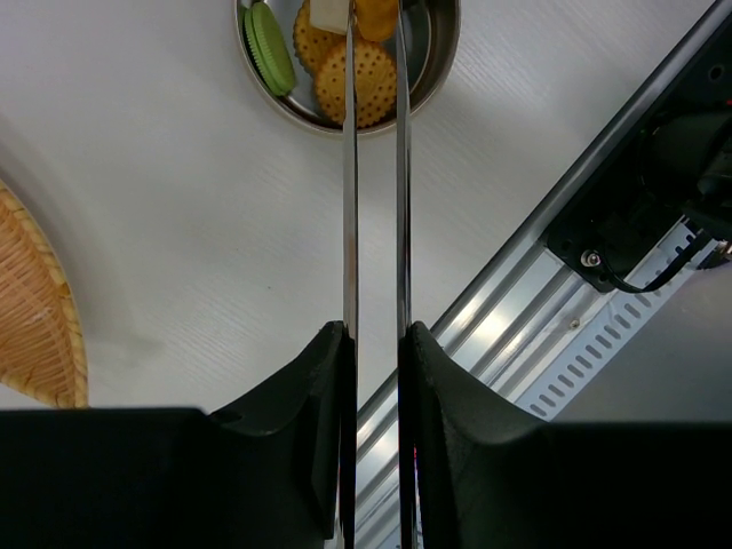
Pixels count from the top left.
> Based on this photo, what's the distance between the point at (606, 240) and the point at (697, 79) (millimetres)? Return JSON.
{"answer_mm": 114}
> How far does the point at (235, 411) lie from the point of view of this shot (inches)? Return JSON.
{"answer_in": 3.0}
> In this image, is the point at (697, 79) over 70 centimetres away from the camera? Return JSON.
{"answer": false}
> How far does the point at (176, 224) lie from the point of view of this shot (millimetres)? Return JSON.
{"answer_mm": 290}
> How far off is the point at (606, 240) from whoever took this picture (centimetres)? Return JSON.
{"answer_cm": 30.5}
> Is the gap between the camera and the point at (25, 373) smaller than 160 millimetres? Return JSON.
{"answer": false}
